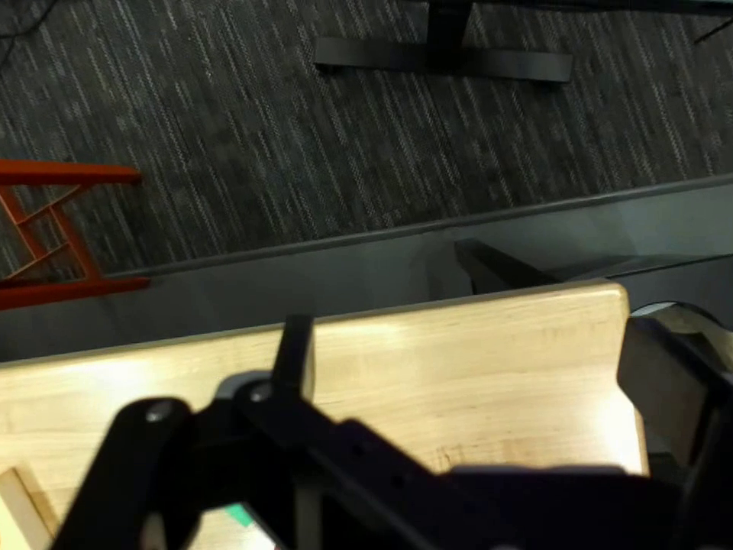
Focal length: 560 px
closest between the spot at pixel (50,309) and the spot at pixel (195,427): The spot at pixel (195,427).
closest between the spot at pixel (623,453) and the spot at pixel (299,272): The spot at pixel (623,453).
camera range to the spot at pixel (141,202): 145 cm.
